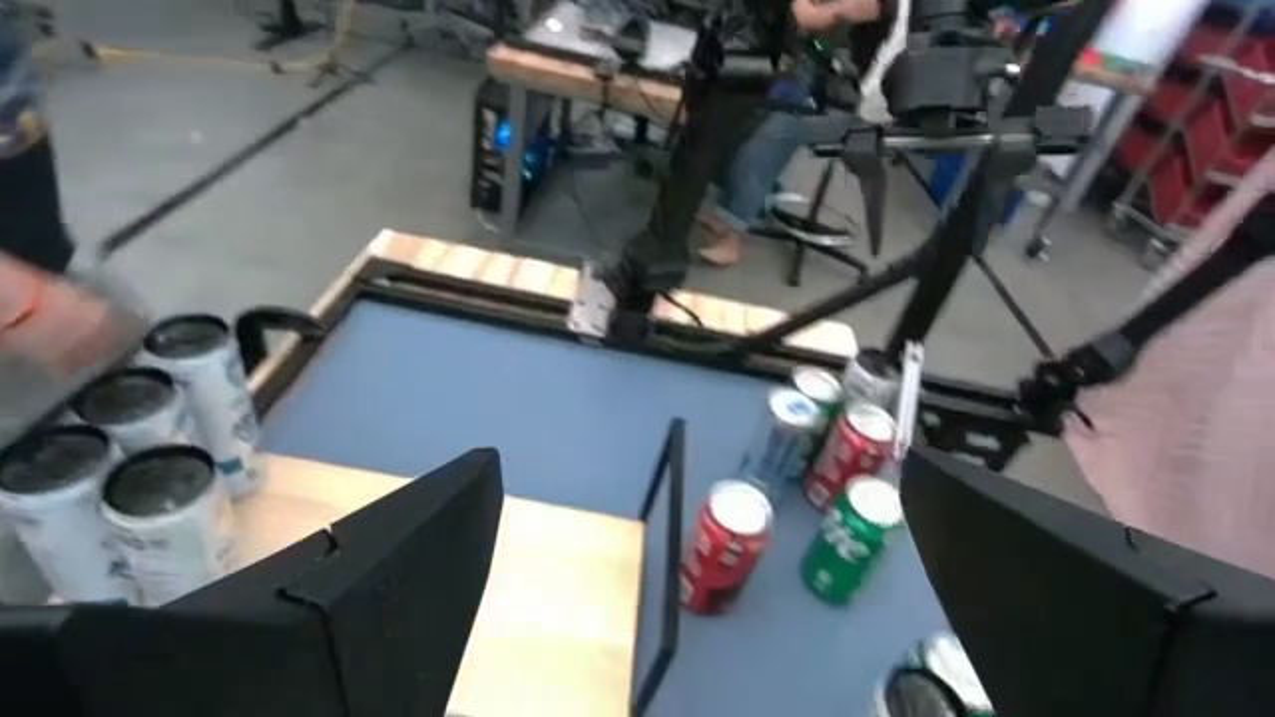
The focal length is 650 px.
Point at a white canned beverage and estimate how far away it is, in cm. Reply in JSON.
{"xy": [166, 498], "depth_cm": 36.1}
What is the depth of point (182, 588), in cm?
38.7
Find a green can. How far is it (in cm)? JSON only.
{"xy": [847, 544], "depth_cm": 58.7}
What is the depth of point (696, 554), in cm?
56.1
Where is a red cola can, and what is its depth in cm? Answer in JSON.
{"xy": [738, 514], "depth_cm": 54.5}
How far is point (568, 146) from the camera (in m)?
3.389
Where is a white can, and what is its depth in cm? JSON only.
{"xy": [54, 467], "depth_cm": 36.2}
